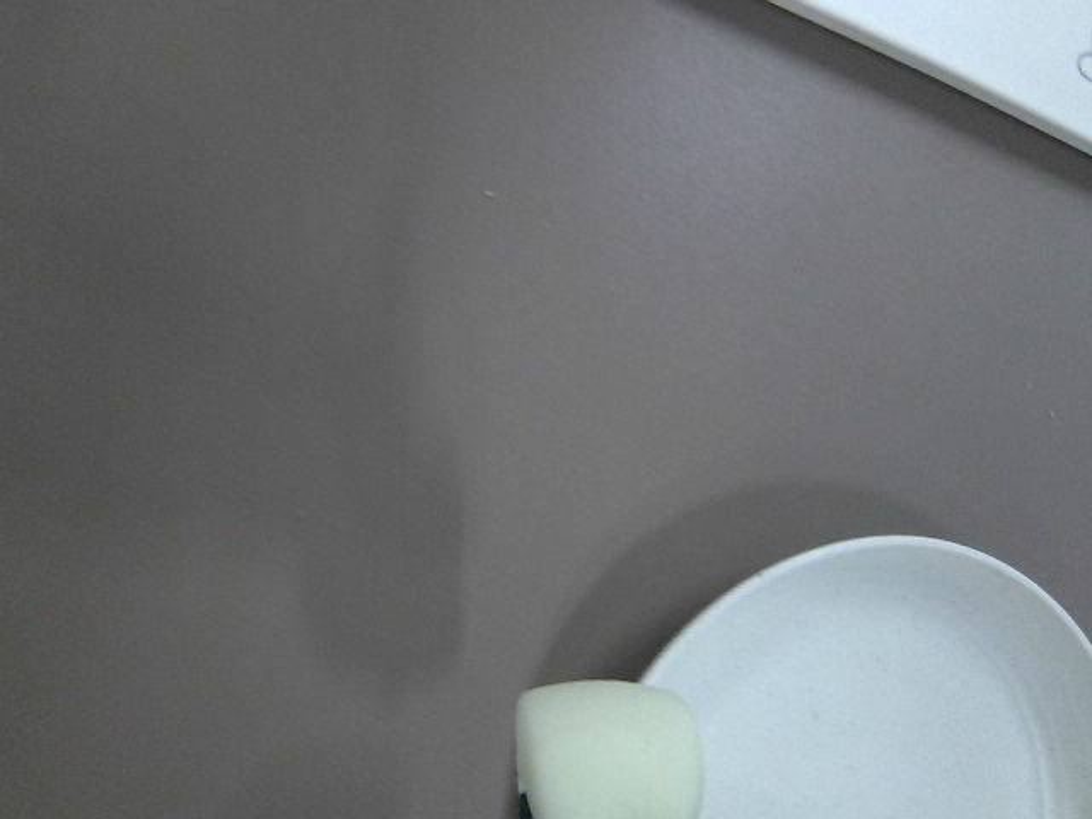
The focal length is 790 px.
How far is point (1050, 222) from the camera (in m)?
0.286
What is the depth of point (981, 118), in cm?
28.1
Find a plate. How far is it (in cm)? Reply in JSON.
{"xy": [888, 683], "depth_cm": 25.5}
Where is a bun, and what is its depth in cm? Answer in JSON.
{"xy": [609, 746], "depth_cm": 13.5}
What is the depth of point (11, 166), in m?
0.205
